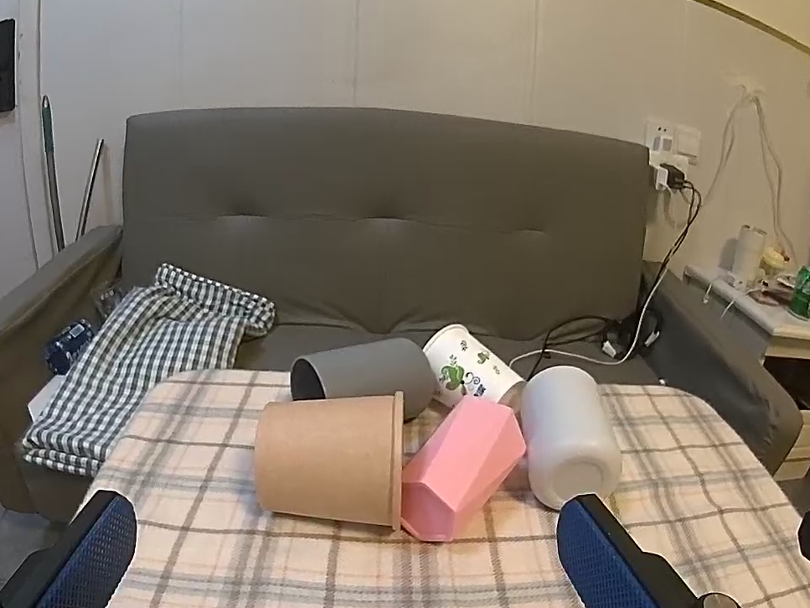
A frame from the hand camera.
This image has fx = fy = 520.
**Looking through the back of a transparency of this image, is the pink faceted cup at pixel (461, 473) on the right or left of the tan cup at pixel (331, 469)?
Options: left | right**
left

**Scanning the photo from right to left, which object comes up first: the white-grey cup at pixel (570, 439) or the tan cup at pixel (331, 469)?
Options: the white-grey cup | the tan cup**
the white-grey cup

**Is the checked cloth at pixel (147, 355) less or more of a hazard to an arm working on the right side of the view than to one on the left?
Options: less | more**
less

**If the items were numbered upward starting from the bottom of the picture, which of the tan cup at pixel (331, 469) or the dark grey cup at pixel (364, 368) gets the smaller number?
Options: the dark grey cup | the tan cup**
the tan cup

